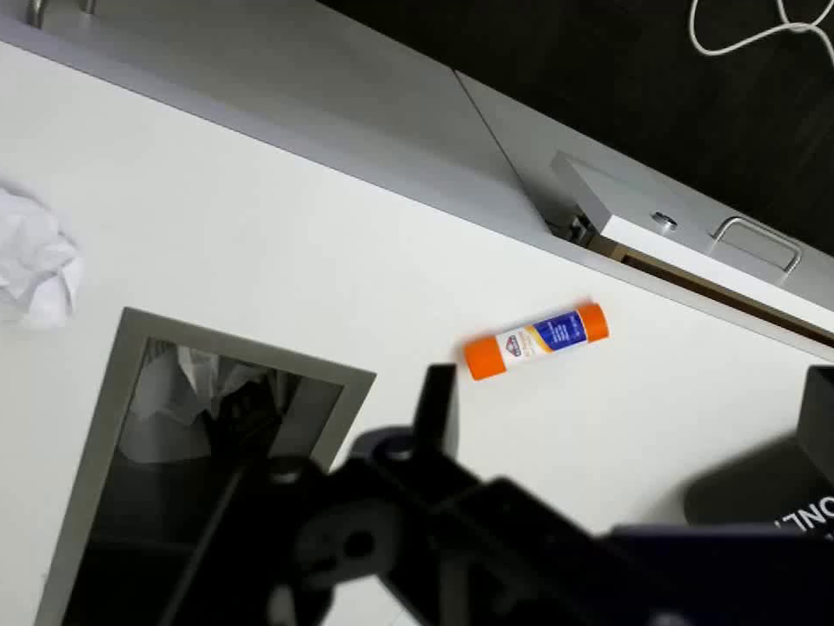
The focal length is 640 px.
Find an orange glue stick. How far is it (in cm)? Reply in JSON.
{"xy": [505, 350], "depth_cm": 46.5}
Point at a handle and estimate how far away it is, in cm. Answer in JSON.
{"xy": [736, 220], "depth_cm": 63.0}
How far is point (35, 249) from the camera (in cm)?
37.4
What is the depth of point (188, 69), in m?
0.48
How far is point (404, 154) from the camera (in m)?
0.56
